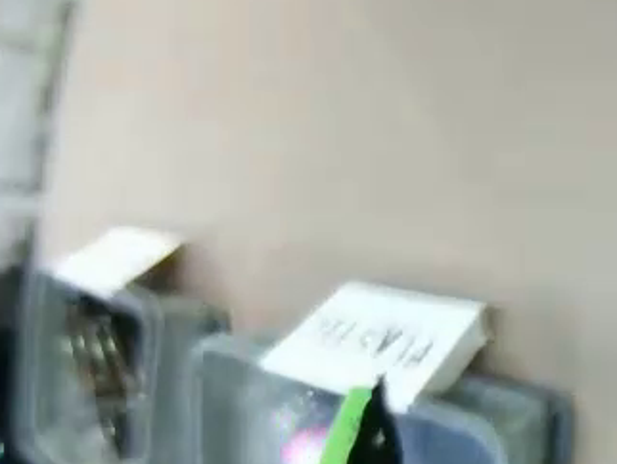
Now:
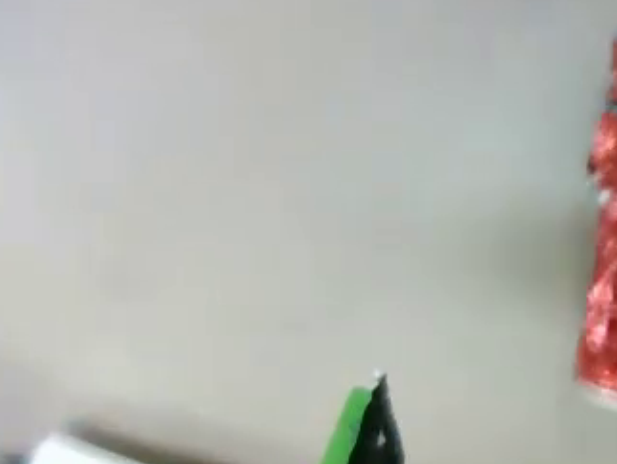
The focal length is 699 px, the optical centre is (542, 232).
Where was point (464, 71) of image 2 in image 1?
out of view
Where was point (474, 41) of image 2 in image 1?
out of view
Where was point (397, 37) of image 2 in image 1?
out of view
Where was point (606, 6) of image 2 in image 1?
out of view
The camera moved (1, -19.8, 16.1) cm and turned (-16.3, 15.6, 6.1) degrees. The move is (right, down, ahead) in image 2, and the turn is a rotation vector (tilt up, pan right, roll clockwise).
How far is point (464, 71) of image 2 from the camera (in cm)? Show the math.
Match in image 1: out of view, so can't triangulate
Depth by eye ~ 21.5 cm
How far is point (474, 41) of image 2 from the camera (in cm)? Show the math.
Match in image 1: out of view, so can't triangulate
Depth by eye ~ 21.2 cm
